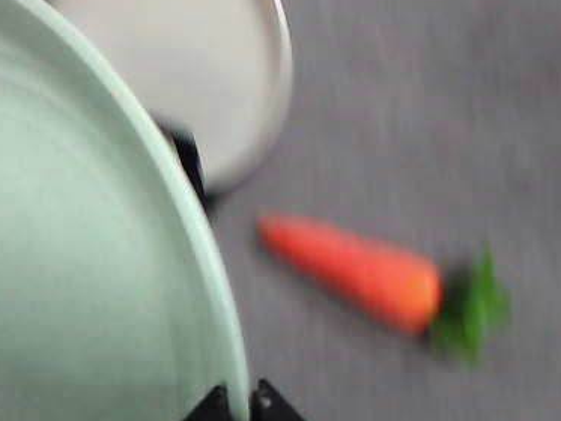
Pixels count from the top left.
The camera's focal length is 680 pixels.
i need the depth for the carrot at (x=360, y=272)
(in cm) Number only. 44.7
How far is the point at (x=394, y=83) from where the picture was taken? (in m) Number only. 0.587
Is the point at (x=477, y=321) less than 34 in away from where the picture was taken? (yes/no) yes
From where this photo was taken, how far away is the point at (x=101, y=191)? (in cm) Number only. 14.8
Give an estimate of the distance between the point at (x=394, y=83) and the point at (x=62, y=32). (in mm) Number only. 477
